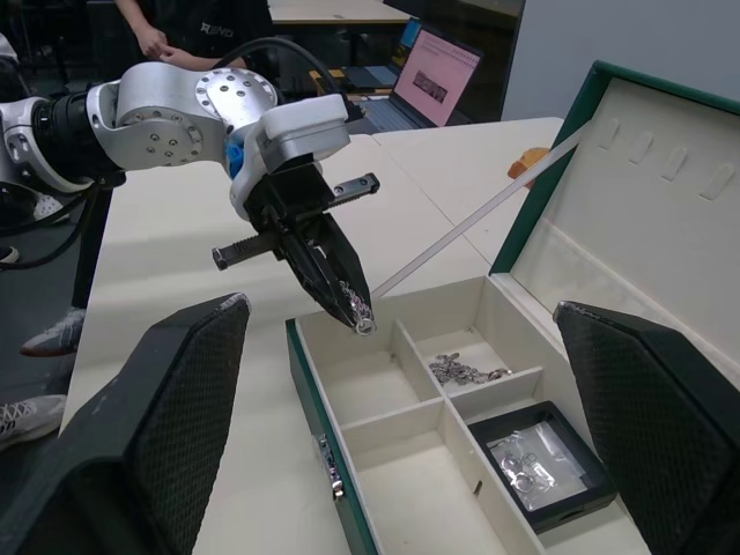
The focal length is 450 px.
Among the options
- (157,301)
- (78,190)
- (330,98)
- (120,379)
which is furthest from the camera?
(157,301)

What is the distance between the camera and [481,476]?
0.27 metres

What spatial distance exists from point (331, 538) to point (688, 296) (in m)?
0.26

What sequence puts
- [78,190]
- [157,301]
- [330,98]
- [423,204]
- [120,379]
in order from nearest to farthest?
[120,379] → [330,98] → [78,190] → [157,301] → [423,204]

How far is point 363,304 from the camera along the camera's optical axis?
275mm

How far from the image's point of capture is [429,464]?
0.29 meters

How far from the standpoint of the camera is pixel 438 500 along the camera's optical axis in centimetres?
27.6

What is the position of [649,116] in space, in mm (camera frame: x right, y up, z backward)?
(181, 103, -288)

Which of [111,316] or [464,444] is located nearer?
[464,444]

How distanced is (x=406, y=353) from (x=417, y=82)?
1009mm

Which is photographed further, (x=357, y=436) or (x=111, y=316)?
(x=111, y=316)

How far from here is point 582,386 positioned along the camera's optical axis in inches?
3.72

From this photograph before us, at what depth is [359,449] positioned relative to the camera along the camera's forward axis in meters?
0.29

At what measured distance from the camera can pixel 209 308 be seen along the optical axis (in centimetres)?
8.8

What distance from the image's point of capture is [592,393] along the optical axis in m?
0.09

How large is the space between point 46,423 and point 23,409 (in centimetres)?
6.1

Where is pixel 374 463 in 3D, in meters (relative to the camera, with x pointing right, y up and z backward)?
(0.003, -0.121, -0.292)

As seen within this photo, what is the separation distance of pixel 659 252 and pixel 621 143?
7.8cm

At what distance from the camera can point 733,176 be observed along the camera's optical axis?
9.91 inches

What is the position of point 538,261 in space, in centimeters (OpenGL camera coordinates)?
(13.5, 1.1, -36.0)

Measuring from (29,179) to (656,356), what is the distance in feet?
1.20

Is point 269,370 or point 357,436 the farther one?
point 269,370

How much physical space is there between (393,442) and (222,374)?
23.8 centimetres
